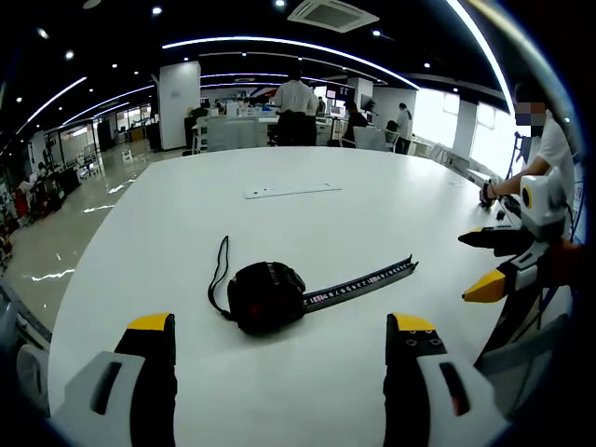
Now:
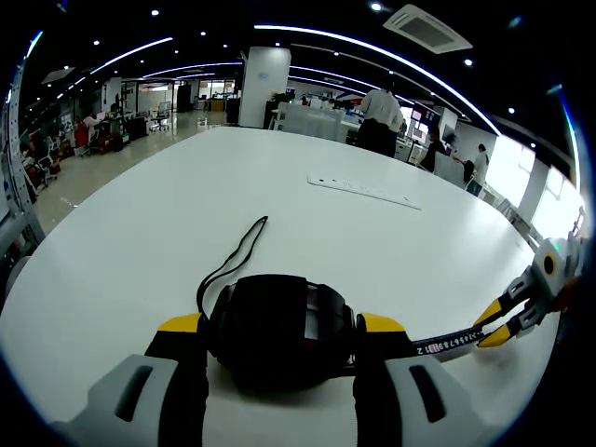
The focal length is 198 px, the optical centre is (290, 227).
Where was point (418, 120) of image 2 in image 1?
[333, 98]
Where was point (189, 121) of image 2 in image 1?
[114, 158]
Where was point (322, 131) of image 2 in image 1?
[243, 134]
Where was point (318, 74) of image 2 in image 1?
[229, 77]
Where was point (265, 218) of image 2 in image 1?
[227, 237]
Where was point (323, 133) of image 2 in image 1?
[244, 136]
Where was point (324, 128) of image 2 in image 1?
[244, 131]
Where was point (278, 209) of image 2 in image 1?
[231, 227]
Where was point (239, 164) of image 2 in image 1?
[188, 198]
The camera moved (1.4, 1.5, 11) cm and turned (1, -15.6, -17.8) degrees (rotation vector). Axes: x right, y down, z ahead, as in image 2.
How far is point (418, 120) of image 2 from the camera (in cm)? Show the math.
Match in image 1: (333, 98)
Lens distortion: too large to triangulate
Estimated depth ≈ 262.9 cm
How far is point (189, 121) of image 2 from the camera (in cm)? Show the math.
Match in image 1: (114, 158)
Lens distortion: too large to triangulate
Estimated depth ≈ 449.0 cm
